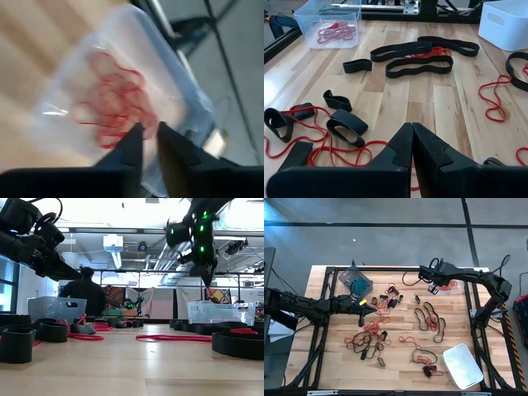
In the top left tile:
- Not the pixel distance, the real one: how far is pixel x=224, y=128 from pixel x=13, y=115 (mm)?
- roughly 2381 mm
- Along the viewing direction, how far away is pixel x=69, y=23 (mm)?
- Estimated at 197 mm.
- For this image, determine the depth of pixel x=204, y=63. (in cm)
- 171.3 cm or so.
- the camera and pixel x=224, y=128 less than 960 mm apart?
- no
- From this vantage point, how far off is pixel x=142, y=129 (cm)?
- It's about 9.5 cm away.
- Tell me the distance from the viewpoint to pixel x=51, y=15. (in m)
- Estimated at 0.186 m.
